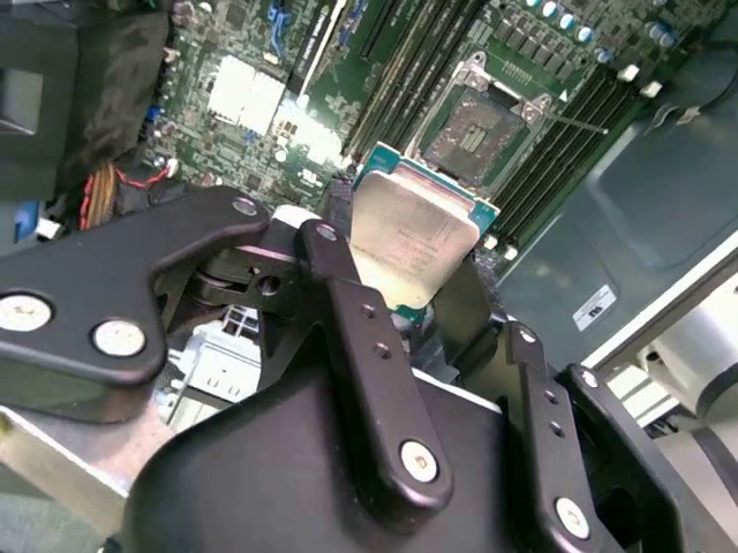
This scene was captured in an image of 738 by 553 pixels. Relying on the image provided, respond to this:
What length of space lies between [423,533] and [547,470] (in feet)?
0.082

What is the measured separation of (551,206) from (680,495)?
30.5 centimetres

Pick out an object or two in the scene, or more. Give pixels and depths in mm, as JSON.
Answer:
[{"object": "cpu", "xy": [409, 236], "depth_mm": 146}]

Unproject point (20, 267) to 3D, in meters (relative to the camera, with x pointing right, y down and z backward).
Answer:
(-0.048, -0.001, -0.062)

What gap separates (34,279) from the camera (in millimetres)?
62

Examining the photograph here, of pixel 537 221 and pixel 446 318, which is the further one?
pixel 537 221

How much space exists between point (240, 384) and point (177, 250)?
1.067 feet

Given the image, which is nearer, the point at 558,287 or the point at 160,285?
the point at 160,285

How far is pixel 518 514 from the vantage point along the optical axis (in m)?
0.068

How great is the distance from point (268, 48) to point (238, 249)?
10.32 inches

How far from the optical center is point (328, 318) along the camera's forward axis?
8.3cm

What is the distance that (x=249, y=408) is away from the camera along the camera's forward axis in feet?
0.214

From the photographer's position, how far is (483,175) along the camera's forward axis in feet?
1.145

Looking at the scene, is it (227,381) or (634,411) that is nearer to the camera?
(227,381)

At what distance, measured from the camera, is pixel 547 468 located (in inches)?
2.89

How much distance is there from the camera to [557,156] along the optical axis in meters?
0.337

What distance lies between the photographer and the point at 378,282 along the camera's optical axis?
0.155 meters

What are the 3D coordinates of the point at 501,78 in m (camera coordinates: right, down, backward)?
(0.091, -0.134, -0.311)
